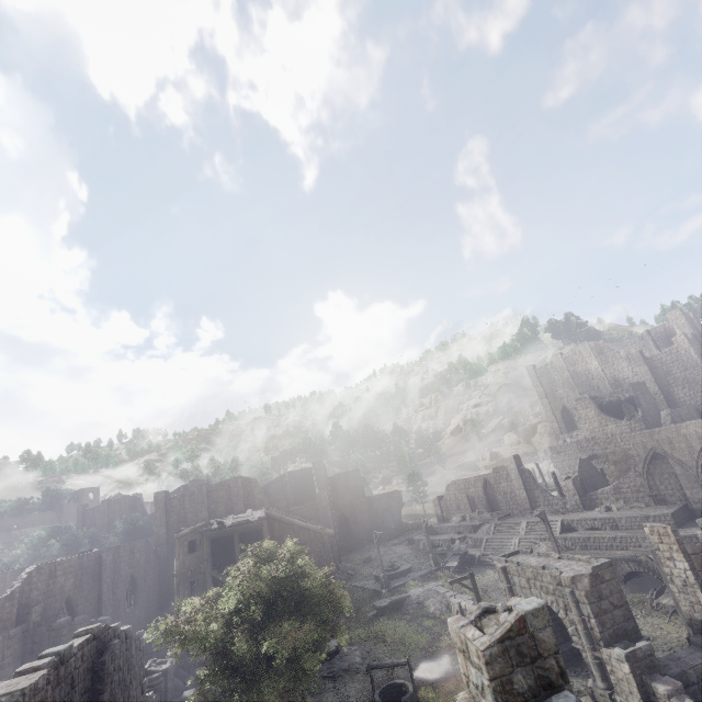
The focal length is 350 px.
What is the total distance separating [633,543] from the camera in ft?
86.6

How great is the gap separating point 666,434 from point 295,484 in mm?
43526

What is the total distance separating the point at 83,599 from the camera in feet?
94.8

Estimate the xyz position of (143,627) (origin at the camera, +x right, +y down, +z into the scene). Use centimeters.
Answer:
(-2019, 2690, 3409)

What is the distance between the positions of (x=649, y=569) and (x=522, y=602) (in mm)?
27389

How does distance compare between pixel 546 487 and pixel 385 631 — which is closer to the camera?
pixel 385 631

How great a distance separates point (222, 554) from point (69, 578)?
11666 mm

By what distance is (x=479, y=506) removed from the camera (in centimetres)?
4456

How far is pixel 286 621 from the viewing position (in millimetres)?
12867

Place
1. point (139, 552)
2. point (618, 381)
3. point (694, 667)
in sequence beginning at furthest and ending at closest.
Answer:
point (618, 381), point (139, 552), point (694, 667)

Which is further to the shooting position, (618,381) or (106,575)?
(618,381)

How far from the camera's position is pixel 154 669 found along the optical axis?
20234mm

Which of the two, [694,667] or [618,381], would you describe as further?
[618,381]

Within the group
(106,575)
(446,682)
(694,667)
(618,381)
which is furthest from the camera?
(618,381)

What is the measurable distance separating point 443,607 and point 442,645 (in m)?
5.18

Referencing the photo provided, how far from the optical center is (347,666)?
21.3 metres

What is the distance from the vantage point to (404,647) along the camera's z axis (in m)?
22.3

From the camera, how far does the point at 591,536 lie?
2878 cm

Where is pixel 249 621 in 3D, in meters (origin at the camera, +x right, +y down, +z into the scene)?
(-3.91, 10.42, 13.53)

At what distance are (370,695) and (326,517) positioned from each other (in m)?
23.8

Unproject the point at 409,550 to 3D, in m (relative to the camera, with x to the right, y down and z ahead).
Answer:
(7.46, 25.29, 44.59)

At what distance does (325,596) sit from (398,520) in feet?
146

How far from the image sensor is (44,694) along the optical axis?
9766 mm
